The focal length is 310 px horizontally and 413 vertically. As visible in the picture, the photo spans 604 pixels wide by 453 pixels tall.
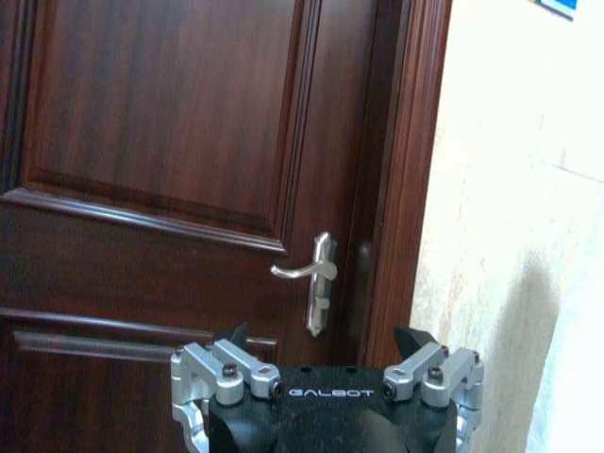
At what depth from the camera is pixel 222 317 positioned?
1.826ft

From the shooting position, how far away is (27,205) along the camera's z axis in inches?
18.80

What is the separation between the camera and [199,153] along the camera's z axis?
0.538 meters

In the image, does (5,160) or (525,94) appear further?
(525,94)

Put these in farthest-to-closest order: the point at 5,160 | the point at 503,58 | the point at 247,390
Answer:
the point at 503,58 > the point at 5,160 > the point at 247,390

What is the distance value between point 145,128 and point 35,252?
225 mm

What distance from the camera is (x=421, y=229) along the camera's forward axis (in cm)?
50.8

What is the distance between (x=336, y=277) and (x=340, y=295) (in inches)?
1.07

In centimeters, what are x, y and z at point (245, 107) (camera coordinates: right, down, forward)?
(-11.3, -16.4, 55.4)

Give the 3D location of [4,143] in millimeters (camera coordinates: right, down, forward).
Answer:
(-468, -97, 471)

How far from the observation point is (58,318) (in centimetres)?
49.5

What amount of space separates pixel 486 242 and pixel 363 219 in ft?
0.751

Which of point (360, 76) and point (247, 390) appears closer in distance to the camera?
point (247, 390)

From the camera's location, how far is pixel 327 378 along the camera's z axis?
137mm

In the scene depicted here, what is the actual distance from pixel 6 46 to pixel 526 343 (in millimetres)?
969

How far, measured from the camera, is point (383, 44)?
1.868ft

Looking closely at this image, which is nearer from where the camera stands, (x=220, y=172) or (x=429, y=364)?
(x=429, y=364)

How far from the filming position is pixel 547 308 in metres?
0.609

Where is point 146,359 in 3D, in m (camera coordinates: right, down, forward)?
(-0.280, 0.170, 0.529)

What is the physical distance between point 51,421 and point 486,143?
82.6 centimetres

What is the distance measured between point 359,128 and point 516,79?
29.3cm

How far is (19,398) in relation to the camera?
0.491 metres

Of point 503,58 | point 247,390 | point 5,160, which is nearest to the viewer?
point 247,390
